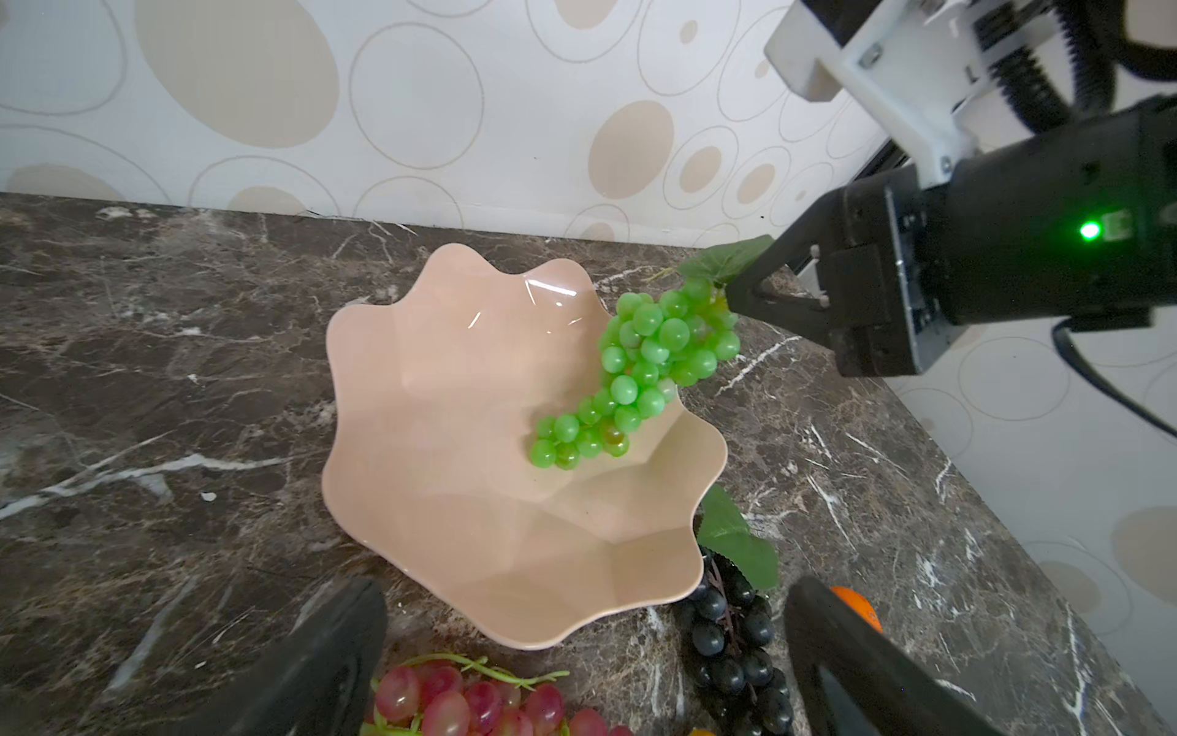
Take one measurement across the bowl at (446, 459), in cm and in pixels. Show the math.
Physical span ≈ 22.3 cm
Edge pixels: (385, 305), (636, 607)
Span in the image = √((636 - 385)² + (607 - 305)²) = 393 px
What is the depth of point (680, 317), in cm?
25.1
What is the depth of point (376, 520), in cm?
18.6
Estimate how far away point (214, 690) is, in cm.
17.7
